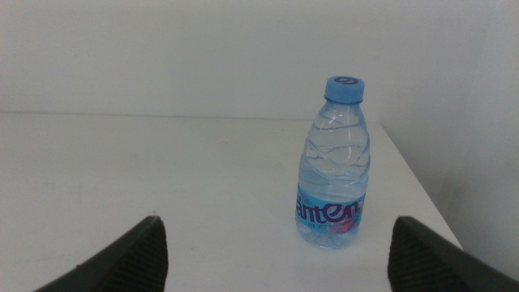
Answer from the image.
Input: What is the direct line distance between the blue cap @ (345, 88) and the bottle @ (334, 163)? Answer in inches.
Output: About 3 inches apart.
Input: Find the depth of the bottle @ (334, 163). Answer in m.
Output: Somewhere near 0.33 meters.
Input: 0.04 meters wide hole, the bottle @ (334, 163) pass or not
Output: No
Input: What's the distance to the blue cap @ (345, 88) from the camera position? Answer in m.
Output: Its depth is about 0.30 meters.
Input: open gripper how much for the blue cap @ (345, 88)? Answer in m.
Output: My estimate is 0.03 meters.
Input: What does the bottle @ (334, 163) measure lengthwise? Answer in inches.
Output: I'd guess 7 inches.
